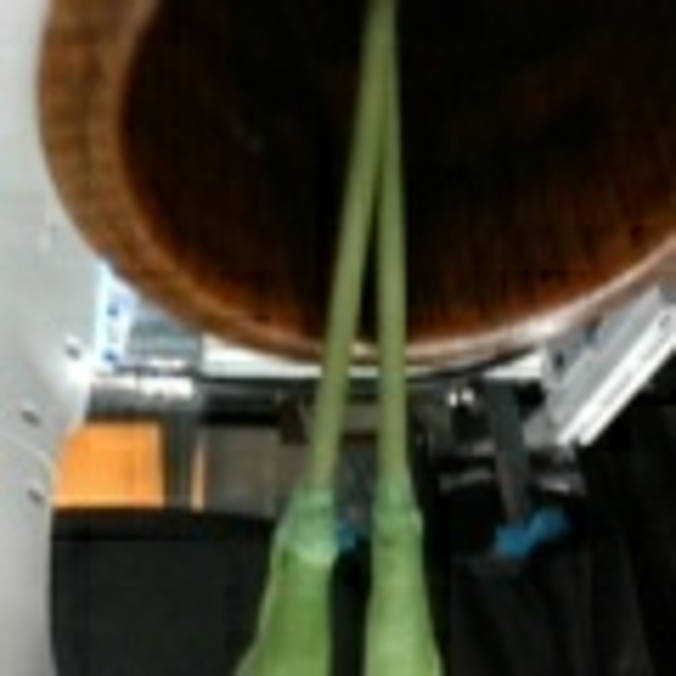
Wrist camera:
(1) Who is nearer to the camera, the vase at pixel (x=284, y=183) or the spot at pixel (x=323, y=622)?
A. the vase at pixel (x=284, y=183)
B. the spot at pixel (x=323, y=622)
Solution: B
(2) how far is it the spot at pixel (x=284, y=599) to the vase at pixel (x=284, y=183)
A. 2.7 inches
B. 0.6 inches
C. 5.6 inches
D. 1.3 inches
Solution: A
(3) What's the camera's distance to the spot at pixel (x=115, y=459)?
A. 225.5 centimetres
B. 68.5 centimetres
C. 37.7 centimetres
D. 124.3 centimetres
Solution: A
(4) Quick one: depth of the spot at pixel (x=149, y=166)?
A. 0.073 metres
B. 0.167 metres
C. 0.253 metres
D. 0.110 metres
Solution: D
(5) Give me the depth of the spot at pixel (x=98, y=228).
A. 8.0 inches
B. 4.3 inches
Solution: B
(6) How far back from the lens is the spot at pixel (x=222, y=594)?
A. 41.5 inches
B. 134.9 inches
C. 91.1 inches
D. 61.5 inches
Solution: A
